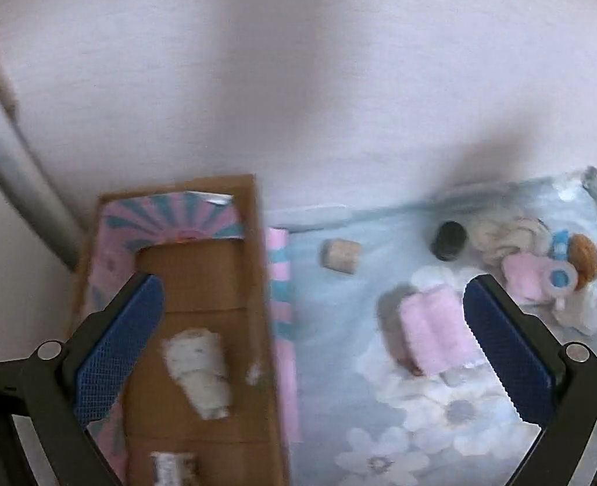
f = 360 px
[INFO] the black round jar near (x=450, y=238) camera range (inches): 15
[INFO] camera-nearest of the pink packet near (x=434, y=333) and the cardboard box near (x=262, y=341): cardboard box
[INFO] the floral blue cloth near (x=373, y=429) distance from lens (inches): 12
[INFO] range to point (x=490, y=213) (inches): 16
